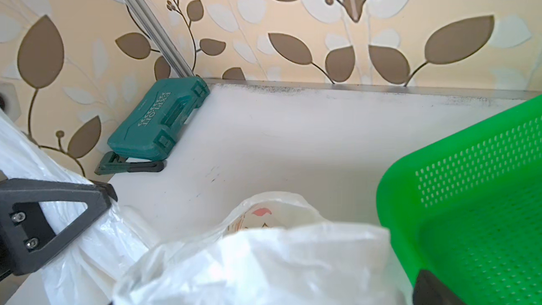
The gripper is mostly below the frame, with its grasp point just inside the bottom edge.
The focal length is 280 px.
The gap between the jaw tips and the green basket at column 531, row 207 is about 40 centimetres.
